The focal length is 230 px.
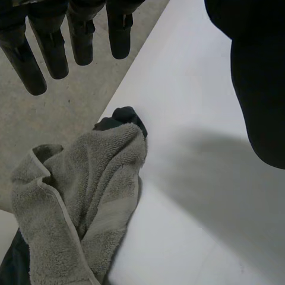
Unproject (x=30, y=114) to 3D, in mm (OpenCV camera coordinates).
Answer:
(-301, -76, 607)

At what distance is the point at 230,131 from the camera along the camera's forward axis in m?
0.238

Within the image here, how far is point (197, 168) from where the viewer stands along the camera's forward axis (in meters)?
0.247

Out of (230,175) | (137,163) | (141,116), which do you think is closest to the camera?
(230,175)

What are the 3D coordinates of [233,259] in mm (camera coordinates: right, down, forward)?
(67, 86, 175)

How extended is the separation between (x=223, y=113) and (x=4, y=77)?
54.9 centimetres

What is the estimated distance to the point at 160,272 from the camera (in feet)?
0.717

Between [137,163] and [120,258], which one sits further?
[137,163]

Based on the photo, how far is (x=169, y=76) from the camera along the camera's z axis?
410 mm

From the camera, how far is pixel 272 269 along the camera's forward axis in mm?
153

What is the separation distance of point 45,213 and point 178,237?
0.209m

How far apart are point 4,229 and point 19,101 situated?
1.080 ft

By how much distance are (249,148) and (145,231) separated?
0.142m

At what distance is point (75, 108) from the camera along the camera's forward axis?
25.64 inches

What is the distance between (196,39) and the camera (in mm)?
397

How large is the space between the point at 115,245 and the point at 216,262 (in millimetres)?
135

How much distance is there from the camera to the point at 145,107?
433 mm

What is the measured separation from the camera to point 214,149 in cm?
24.3

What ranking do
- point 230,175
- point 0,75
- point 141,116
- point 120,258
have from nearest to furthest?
1. point 230,175
2. point 120,258
3. point 141,116
4. point 0,75

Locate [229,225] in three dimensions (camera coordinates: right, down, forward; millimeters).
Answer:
(70, 67, 190)

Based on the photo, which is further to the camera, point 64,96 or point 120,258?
point 64,96

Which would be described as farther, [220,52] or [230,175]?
[220,52]

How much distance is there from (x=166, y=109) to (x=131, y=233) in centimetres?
18.7
